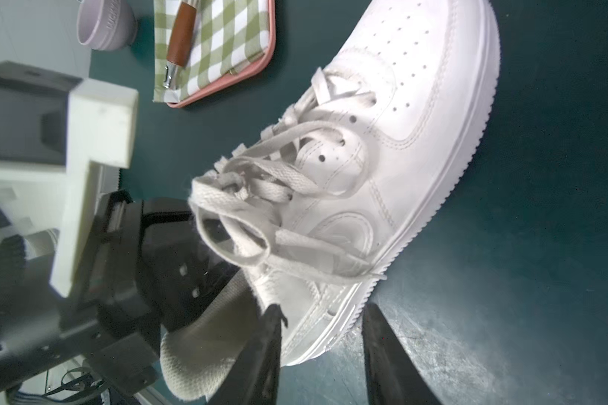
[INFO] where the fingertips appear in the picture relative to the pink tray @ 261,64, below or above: below
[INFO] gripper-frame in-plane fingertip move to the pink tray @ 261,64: 0.060 meters to the left, 0.070 meters up
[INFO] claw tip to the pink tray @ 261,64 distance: 0.258 meters
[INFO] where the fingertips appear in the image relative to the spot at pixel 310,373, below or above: above
